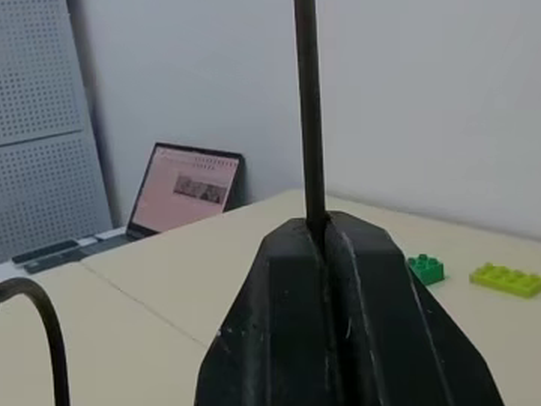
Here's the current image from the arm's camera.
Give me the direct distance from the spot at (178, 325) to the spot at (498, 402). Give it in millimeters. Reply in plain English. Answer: A string stretched from the spot at (178, 325) to the spot at (498, 402) would measure 540 mm.
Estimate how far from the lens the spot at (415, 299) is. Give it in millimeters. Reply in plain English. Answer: By my estimate, the spot at (415, 299) is 71 mm from the camera.
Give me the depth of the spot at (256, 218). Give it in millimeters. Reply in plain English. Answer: The camera sees the spot at (256, 218) at a depth of 874 mm.
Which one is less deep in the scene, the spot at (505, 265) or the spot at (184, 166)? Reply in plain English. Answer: Of the two, the spot at (505, 265) and the spot at (184, 166), the one nearest the camera is the spot at (505, 265).
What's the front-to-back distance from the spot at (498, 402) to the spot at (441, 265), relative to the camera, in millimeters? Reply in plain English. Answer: The spot at (441, 265) is farther from the camera than the spot at (498, 402) by 540 mm.
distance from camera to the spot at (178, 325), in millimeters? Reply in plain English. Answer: The z-distance from the camera to the spot at (178, 325) is 581 mm.
